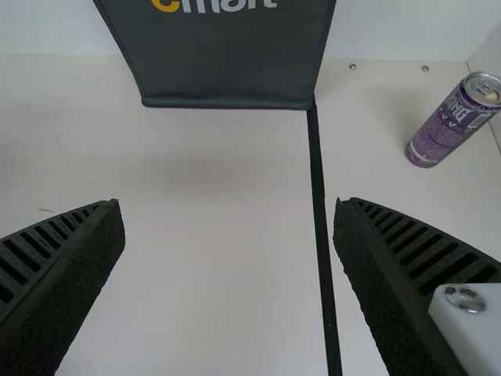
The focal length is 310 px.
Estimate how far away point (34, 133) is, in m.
0.513
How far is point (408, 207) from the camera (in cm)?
46.5
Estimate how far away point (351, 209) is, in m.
0.104
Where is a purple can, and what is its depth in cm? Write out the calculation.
Pixel: (450, 125)
Edges: (441, 104), (470, 136)
Size in pixels = √((470 − 441)² + (136 − 104)²) = 43 px
Physical size ≈ 5.6 cm
Depth = focal length × physical size / size in pixels = 310 × 5.6 / 43 = 40.4 cm
